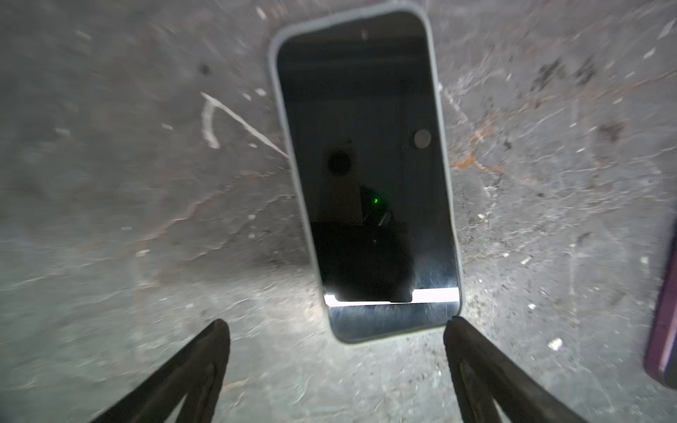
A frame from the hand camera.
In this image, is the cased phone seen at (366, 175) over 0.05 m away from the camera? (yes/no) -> yes
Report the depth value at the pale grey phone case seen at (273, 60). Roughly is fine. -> The depth is 0.12 m.
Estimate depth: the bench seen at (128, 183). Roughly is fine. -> I'd say 0.12 m.
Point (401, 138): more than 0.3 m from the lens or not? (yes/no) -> no
